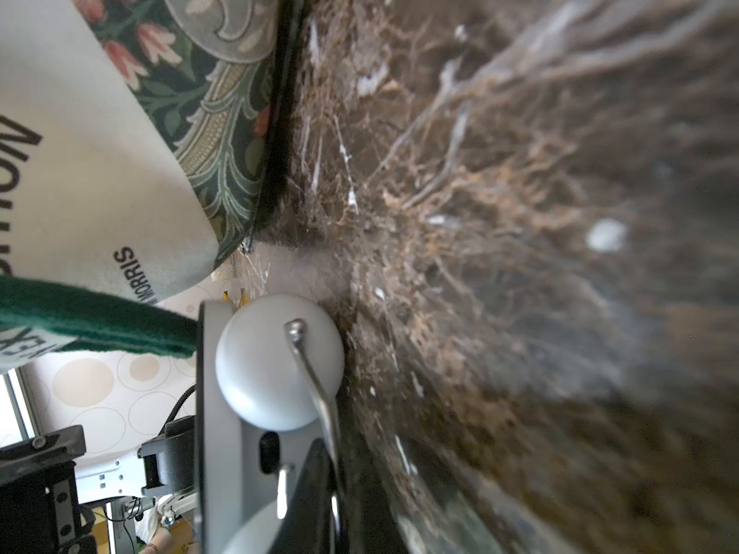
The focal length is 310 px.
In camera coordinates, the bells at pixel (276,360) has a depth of 10.7 centimeters.
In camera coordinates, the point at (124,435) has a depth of 64.3 centimeters.
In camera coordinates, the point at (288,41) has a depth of 12.8 centimeters.
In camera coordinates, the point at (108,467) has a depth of 40.9 centimeters.
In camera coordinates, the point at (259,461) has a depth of 10.7 centimeters.
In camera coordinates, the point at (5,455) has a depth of 17.3 centimeters.
